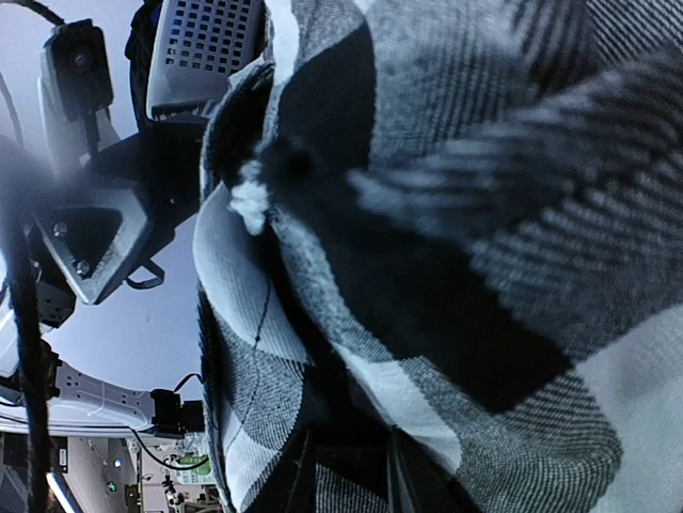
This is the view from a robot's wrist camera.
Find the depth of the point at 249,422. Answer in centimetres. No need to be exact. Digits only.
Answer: 10
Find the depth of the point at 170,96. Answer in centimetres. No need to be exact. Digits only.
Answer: 30
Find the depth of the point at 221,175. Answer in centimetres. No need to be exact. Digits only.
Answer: 9
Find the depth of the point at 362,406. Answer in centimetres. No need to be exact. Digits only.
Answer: 9
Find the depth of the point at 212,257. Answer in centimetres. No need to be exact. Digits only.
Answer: 9
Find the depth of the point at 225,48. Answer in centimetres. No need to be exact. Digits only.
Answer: 32
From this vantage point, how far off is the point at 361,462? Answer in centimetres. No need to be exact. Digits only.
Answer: 9
